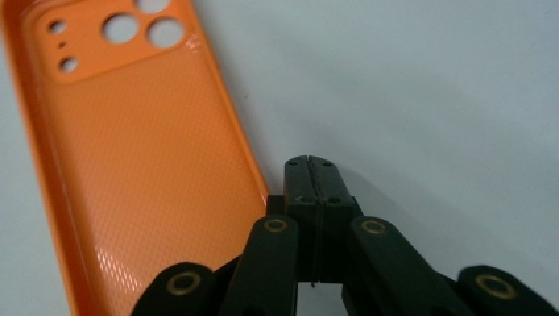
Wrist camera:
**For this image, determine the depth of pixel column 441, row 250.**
108 millimeters

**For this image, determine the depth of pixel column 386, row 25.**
133 millimeters

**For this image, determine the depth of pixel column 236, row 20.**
134 millimeters

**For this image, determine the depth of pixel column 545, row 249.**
108 millimeters

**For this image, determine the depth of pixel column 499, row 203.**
112 millimeters

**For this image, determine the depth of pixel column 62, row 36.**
131 millimeters

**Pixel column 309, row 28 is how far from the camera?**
133 millimeters

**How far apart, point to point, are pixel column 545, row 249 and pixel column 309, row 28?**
131 millimeters

